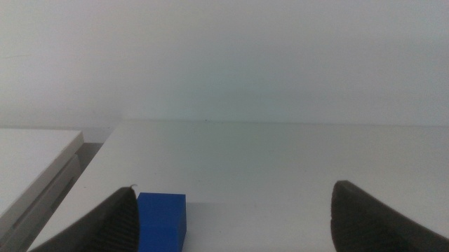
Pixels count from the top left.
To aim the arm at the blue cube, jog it 6.3cm left and 12.5cm down.
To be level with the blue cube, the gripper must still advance 15.7cm.
